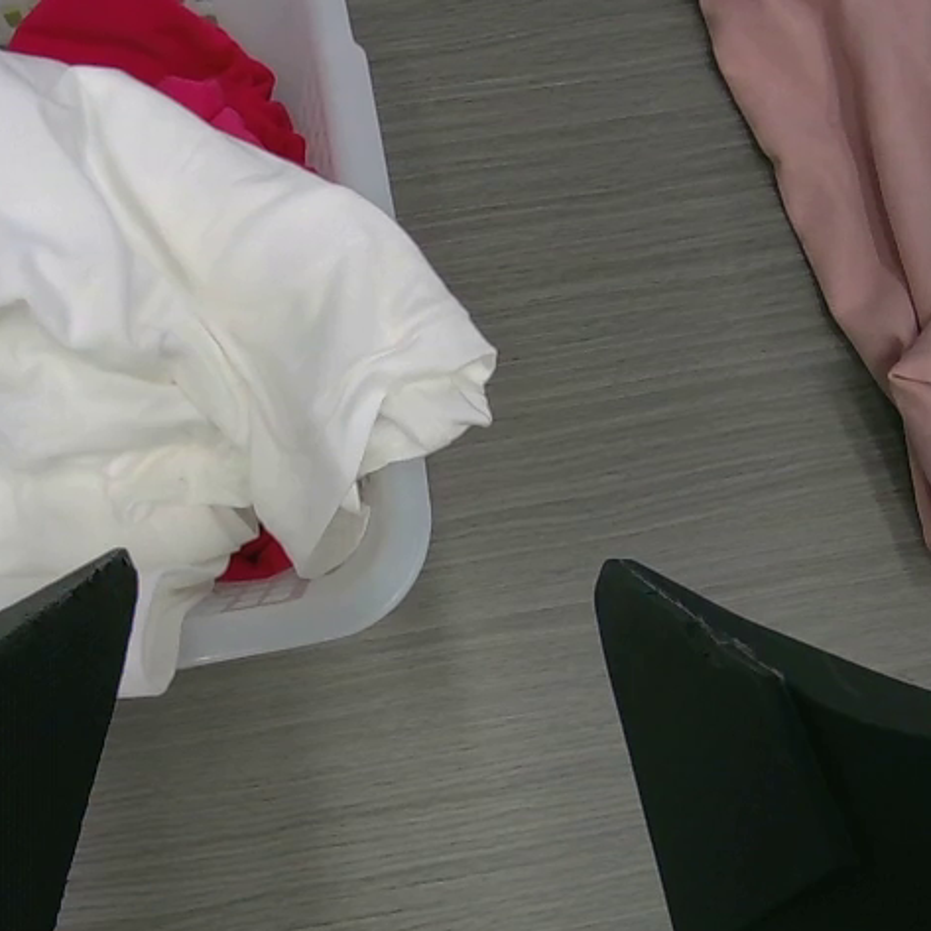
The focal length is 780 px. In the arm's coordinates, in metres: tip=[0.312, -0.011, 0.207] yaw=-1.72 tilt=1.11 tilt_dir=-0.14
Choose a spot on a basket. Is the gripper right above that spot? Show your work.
Basket: pixel (406, 516)
Spot straight below the gripper: (383, 603)
Offset right in the image ≈ 0.007 m
Offset up in the image ≈ 0.026 m
Image right, in the arm's axes = (cos(yaw), sin(yaw)) = (cos(-1.72), sin(-1.72)) = (-0.149, -0.989)
Image up, in the arm's axes = (-sin(yaw), cos(yaw)) = (0.989, -0.149)
Move = offset right · image right + offset up · image up = 0.007 · (-0.149, -0.989) + 0.026 · (0.989, -0.149) = (0.025, -0.011) m
Target = tip + move = (0.312, -0.011) + (0.025, -0.011) = (0.337, -0.022) m
Length of the move = √(0.025² + (-0.011)²) = 0.027 m
Lined up (within 0.02 m)? 0.027 ≥ 0.02, so no
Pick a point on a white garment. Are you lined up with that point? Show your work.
White garment: pixel (95, 335)
Spot straight below the gripper: (383, 603)
Offset right in the image ≈ -0.078 m
Offset up in the image ≈ 0.070 m
Image right, in the arm's axes = (cos(yaw), sin(yaw)) = (cos(-1.72), sin(-1.72)) = (-0.149, -0.989)
Image up, in the arm's axes = (-sin(yaw), cos(yaw)) = (0.989, -0.149)
Move = offset right · image right + offset up · image up = -0.078 · (-0.149, -0.989) + 0.070 · (0.989, -0.149) = (0.081, 0.067) m
Target = tip + move = (0.312, -0.011) + (0.081, 0.067) = (0.393, 0.056) m
Length of the move = √(0.081² + 0.067²) = 0.105 m
Lined up (within 0.02 m)? 0.105 ≥ 0.02, so no
